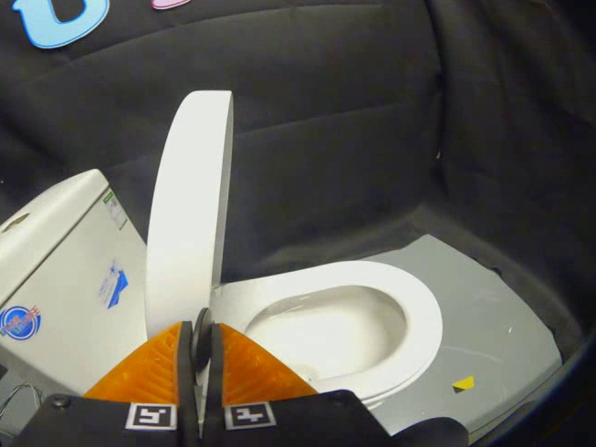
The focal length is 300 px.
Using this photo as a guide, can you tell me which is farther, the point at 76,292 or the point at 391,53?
the point at 391,53

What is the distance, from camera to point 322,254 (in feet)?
3.445

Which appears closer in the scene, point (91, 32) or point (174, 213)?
point (174, 213)

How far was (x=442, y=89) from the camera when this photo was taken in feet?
2.829

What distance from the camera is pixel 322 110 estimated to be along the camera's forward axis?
31.34 inches

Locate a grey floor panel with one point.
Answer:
(486, 337)

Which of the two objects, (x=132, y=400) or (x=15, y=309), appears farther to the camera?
(x=15, y=309)

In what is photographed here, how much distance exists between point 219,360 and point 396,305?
1.259ft

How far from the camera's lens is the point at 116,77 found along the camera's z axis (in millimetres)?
585

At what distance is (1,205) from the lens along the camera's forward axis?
0.648 metres

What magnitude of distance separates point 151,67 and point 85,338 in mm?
727

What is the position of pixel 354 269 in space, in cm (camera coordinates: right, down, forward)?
(10.0, 8.9, 50.6)

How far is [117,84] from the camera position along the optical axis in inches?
23.48

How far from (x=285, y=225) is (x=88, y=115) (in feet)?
2.347

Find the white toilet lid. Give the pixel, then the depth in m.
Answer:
(189, 209), 0.135 m

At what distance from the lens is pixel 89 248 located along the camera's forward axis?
31.2 cm

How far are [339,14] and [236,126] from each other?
1.648 feet

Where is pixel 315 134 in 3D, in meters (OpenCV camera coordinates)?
(0.061, -0.287, 0.829)

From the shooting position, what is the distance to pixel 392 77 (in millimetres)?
794
